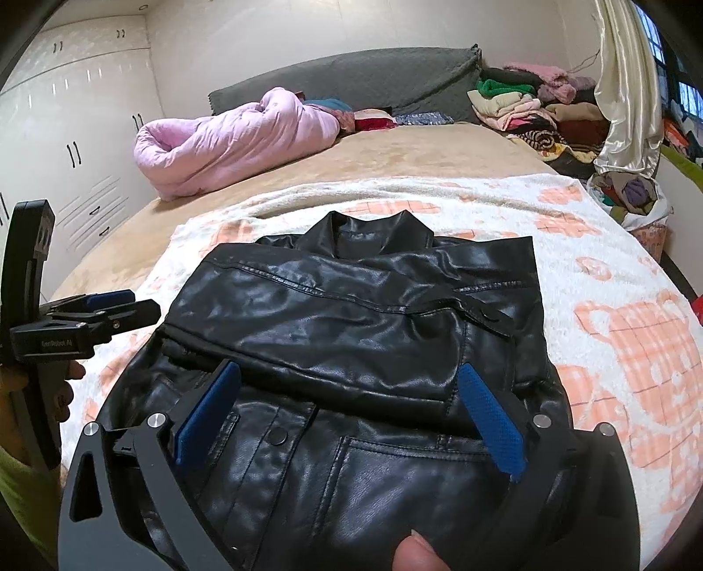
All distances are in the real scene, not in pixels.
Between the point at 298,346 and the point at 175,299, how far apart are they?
0.200m

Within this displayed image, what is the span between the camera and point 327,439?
176 millimetres

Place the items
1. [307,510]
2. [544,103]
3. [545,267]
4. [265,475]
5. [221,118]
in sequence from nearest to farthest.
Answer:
[307,510] < [265,475] < [545,267] < [221,118] < [544,103]

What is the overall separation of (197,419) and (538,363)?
0.223 meters

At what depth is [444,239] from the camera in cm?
34.1

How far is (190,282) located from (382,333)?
0.268m

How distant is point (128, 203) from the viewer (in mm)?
1676

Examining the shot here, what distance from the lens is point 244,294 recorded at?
0.933ft

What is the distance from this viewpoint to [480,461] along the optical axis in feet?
0.451

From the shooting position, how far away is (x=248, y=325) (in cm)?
25.0

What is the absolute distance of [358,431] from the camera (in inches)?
7.08

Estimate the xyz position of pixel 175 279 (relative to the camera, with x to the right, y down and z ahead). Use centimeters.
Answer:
(-30.8, -1.6, 40.8)

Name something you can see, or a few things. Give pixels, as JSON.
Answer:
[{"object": "blanket", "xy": [615, 307]}]

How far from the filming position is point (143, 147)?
0.732m

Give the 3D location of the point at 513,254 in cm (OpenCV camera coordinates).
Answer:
(17.8, -3.7, 25.0)

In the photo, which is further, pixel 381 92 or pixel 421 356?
pixel 381 92

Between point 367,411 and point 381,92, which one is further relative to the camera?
point 381,92

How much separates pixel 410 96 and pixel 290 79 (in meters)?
0.891
